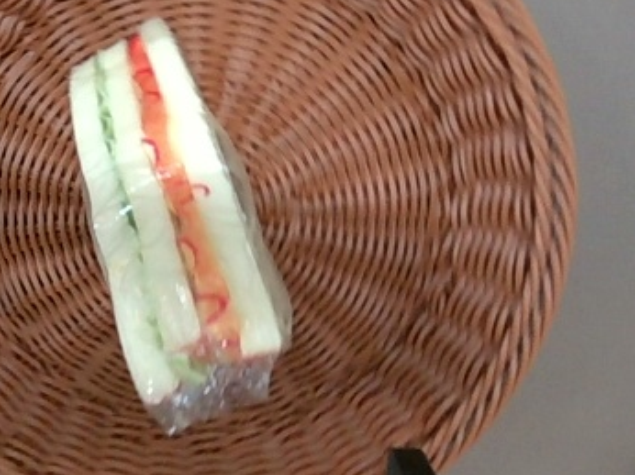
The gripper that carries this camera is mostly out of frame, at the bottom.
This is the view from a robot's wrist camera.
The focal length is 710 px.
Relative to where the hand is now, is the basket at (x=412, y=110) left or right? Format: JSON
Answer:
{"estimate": "right"}
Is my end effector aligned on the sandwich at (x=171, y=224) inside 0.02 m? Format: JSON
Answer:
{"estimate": false}
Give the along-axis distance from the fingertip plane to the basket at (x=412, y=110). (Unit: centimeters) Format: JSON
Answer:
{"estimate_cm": 16.0}
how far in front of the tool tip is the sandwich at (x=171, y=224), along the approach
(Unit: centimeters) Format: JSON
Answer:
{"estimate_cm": 7.7}
